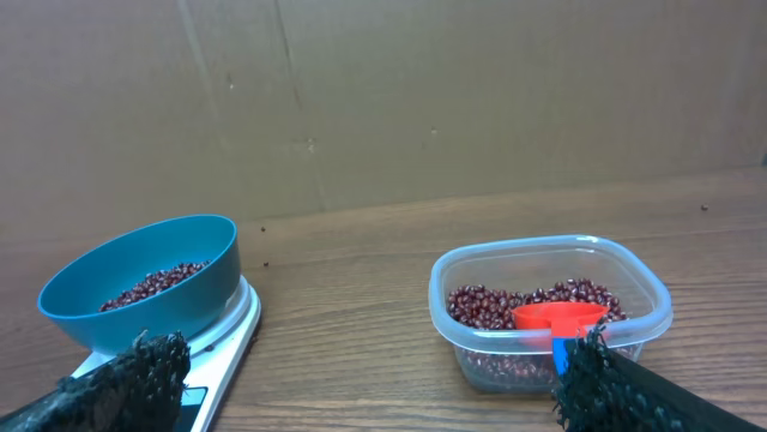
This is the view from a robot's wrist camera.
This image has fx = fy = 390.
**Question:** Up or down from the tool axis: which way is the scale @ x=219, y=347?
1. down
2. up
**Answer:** 1.

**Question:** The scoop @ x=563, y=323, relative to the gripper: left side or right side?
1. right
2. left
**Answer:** 1.

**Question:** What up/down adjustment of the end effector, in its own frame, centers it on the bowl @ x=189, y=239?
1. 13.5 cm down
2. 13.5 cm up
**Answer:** 1.

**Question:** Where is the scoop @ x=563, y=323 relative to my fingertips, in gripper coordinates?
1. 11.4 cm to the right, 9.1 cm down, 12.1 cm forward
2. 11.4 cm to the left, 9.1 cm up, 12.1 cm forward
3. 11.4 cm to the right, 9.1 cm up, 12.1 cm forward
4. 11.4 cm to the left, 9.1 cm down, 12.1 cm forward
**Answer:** 1.

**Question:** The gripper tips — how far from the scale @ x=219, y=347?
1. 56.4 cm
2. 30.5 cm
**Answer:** 2.

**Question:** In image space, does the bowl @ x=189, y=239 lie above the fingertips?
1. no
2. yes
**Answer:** 2.

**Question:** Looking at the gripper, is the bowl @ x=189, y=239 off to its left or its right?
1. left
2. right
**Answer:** 1.

